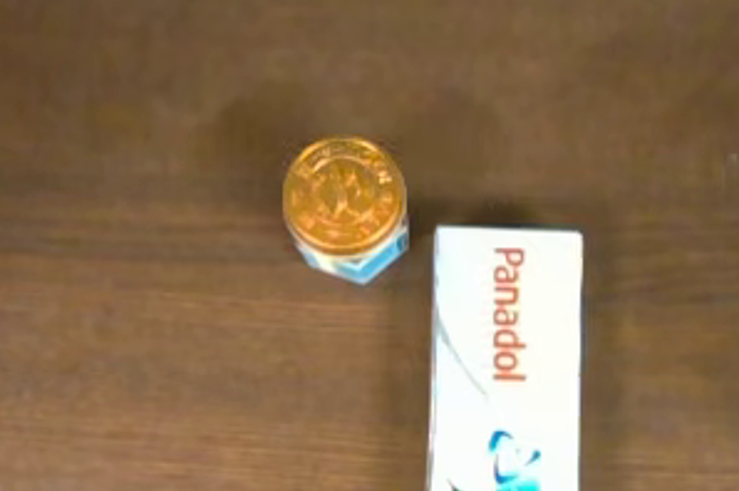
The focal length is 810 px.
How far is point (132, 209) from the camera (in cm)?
30.7
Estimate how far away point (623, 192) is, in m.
0.31
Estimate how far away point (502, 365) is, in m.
0.27
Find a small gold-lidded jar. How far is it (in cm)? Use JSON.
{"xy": [345, 204], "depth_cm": 25.6}
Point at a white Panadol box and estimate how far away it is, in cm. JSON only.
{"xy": [504, 410], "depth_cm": 26.2}
